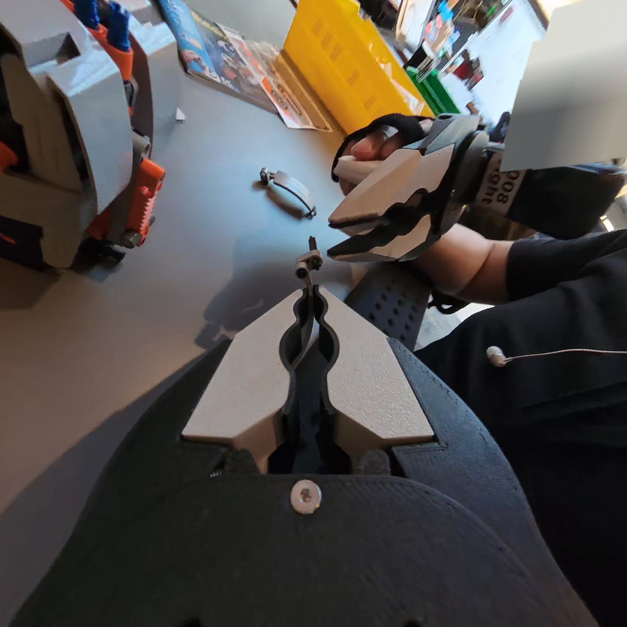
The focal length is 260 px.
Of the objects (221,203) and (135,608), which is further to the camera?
(221,203)

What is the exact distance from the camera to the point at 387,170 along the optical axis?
141 millimetres

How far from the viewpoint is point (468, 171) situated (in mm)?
194

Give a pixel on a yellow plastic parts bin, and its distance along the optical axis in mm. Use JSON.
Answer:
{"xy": [349, 64], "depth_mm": 430}

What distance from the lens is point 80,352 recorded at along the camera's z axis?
0.443 ft

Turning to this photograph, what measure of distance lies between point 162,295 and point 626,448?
314 mm

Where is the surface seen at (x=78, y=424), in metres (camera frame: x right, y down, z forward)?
(-0.111, 0.052, 0.124)

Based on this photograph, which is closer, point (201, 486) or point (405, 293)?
point (201, 486)

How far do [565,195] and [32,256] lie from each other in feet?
1.000

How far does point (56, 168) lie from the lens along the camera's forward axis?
0.088m

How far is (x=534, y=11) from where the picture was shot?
4478mm

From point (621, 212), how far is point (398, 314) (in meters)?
6.828

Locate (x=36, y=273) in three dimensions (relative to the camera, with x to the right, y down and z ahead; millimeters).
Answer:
(-144, -21, 137)

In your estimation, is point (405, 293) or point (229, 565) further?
point (405, 293)

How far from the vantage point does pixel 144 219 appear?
0.133 m

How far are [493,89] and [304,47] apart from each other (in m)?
3.615

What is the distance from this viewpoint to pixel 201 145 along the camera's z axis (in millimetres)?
248

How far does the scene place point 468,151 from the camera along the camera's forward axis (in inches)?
6.96
